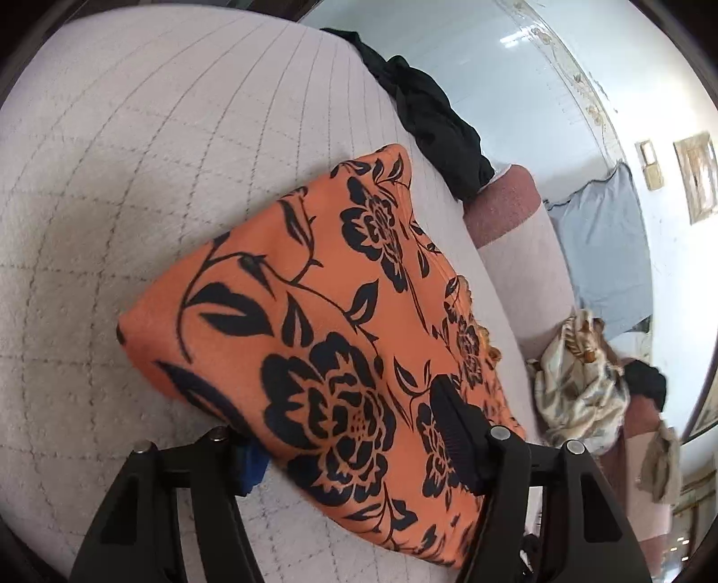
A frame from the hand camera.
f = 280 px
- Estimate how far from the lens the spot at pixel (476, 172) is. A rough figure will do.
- Approximately 0.46 m.
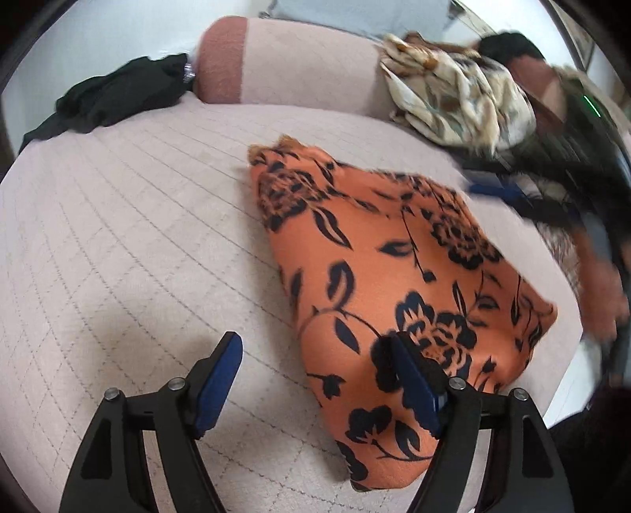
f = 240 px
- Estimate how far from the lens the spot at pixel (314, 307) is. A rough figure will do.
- Approximately 0.13 m.
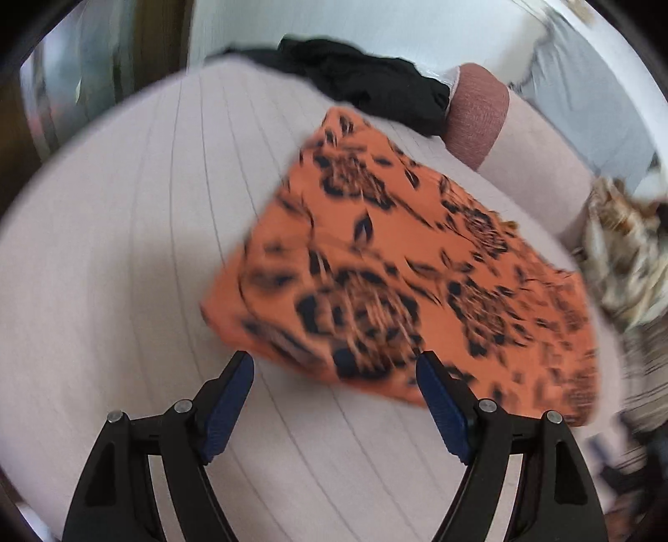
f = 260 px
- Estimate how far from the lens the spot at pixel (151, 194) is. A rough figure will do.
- Approximately 0.18 m.
